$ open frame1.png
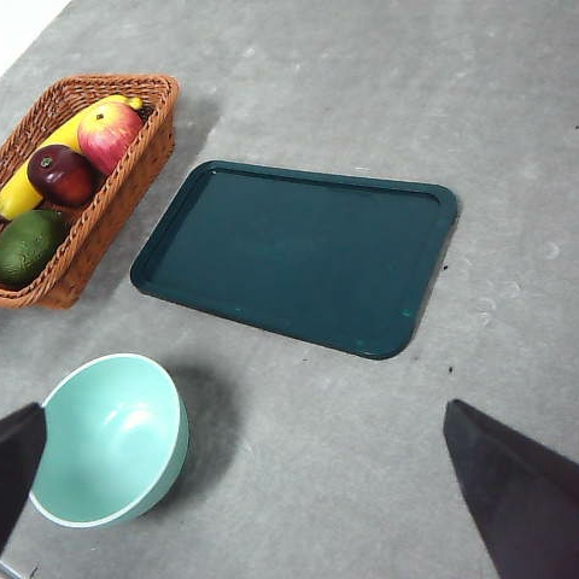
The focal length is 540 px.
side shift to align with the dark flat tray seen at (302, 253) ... Right: 49 millimetres
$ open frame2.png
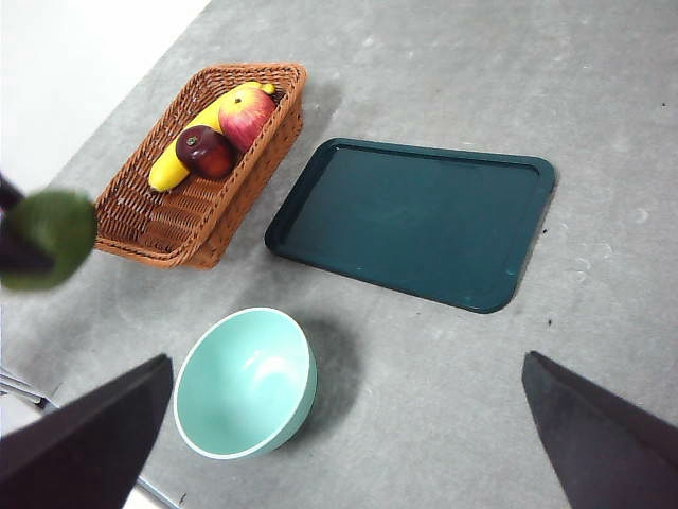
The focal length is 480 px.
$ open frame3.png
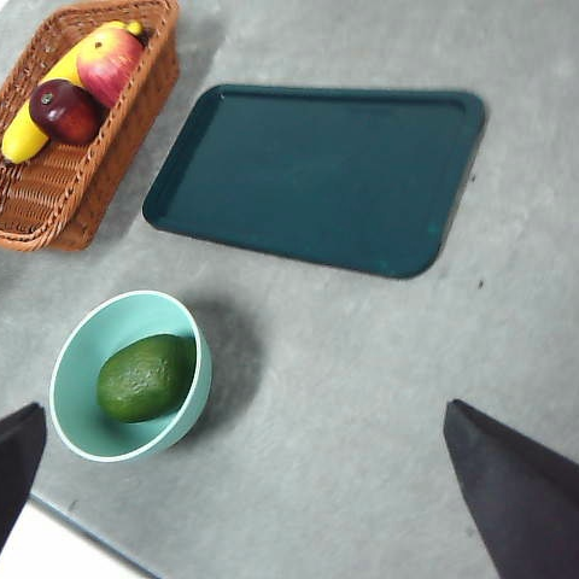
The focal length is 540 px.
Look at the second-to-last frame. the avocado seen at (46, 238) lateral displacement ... Left: 179 millimetres
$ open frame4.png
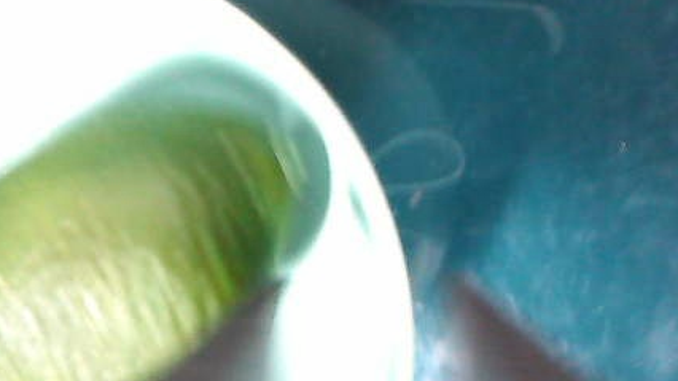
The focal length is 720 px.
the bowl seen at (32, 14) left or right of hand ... Left
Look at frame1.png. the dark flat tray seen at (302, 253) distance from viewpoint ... 466 millimetres
